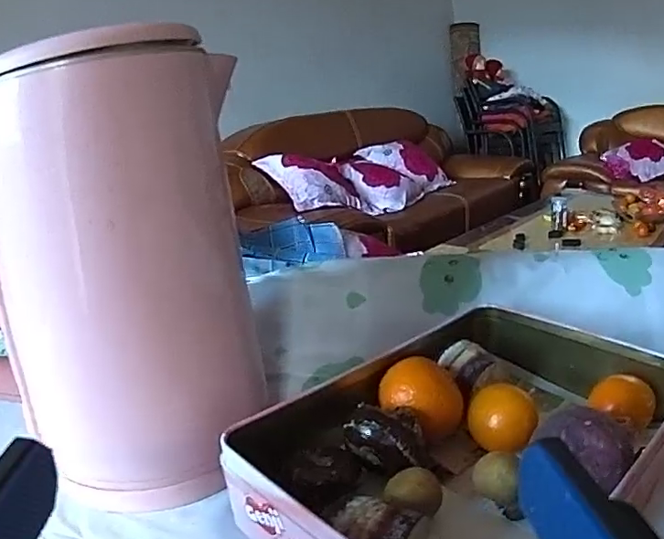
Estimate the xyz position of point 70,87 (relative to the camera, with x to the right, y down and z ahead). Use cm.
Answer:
(-10.5, -7.5, 20.2)

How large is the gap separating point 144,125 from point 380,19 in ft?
12.717

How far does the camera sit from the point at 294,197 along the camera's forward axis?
2428 mm

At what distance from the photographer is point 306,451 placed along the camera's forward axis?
252 mm

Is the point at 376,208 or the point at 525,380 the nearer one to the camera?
the point at 525,380

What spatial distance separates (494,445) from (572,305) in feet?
0.484

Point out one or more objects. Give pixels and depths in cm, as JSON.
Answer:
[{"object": "purple fruit", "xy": [594, 436], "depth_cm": 20.5}, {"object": "tall pink kettle", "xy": [110, 279], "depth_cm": 23.0}]

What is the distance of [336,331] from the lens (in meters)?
0.379

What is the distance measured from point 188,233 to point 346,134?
2.970 metres

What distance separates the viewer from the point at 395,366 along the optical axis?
0.291m

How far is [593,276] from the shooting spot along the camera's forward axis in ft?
1.213

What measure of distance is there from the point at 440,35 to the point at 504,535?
14.957ft

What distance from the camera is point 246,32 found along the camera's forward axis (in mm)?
2890

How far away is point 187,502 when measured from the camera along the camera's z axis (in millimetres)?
258

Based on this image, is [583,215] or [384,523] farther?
[583,215]

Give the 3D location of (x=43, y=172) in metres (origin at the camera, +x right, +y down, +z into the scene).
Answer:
(-0.120, -0.042, 0.210)

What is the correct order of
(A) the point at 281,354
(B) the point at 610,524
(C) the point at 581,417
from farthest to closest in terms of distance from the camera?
(A) the point at 281,354 → (C) the point at 581,417 → (B) the point at 610,524

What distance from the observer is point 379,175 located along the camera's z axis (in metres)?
2.774
